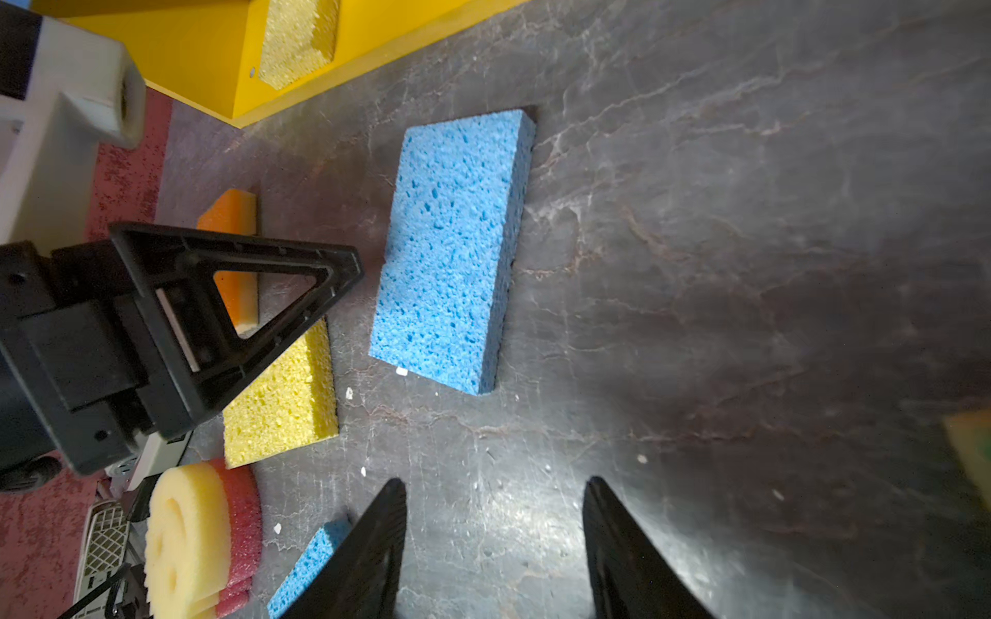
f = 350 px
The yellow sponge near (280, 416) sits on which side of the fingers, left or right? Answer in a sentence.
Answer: Relative to the gripper, the yellow sponge near (280, 416) is on the left.
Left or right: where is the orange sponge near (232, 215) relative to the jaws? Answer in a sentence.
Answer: The lateral correction needed for the orange sponge near (232, 215) is to the left.
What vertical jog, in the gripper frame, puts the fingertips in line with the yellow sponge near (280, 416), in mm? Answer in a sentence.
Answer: In the tool frame, the vertical correction needed to align with the yellow sponge near (280, 416) is 76mm down.
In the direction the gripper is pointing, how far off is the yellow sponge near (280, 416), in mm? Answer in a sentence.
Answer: The forward offset of the yellow sponge near (280, 416) from the gripper's fingertips along the gripper's pointing direction is 110mm.
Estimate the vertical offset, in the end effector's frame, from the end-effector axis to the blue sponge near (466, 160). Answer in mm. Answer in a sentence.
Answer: For the arm to point straight at the blue sponge near (466, 160), its up/down shift in the gripper's own frame is 71mm up.
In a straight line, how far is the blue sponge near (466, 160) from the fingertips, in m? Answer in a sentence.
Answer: The distance separating the blue sponge near (466, 160) from the fingertips is 0.136m.
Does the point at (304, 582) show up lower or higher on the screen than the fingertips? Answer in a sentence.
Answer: In the 2D image, the point at (304, 582) appears lower than the fingertips.
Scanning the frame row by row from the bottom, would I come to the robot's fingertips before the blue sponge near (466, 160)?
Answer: Yes.
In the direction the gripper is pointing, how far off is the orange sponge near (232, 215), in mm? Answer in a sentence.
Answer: The along-axis distance from the fingertips to the orange sponge near (232, 215) works out to 232mm.
